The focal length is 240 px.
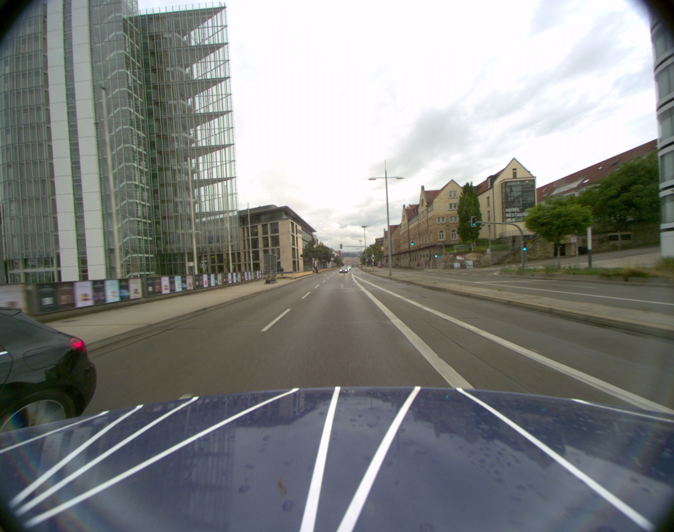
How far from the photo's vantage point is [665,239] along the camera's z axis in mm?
20303

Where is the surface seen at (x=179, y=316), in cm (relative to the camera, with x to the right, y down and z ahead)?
(-540, 162, 803)

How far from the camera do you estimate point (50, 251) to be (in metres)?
49.2

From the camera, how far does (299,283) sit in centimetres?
2447

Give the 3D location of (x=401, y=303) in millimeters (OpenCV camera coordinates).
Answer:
(2628, 1451, 9839)

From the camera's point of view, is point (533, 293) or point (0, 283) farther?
point (0, 283)

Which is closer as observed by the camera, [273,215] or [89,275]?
[89,275]

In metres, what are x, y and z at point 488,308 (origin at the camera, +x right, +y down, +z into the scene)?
(5.33, 1.41, 8.37)

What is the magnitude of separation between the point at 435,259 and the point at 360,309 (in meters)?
51.5

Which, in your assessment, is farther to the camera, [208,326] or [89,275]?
[89,275]

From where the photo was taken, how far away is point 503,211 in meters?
47.5

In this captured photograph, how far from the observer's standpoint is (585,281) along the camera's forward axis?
16.4 metres

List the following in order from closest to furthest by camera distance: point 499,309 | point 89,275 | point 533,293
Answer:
point 499,309 → point 533,293 → point 89,275

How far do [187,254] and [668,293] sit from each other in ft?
214

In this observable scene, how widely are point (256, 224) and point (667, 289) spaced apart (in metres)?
72.1

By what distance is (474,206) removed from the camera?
4684 centimetres

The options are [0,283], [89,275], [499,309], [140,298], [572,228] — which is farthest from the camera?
[0,283]

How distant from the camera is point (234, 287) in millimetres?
19610

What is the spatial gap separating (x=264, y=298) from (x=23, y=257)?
70865 mm

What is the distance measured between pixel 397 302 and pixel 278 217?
70.4 metres

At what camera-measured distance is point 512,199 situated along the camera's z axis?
45.9 m

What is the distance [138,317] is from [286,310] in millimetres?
4824

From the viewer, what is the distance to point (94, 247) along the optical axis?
47732mm
